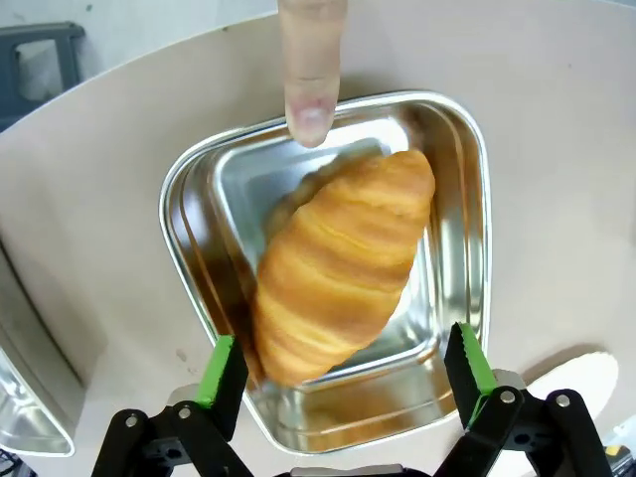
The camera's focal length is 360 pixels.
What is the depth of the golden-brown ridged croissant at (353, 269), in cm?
16.4
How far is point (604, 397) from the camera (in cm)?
30.3
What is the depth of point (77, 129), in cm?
15.1
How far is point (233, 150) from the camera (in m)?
0.164
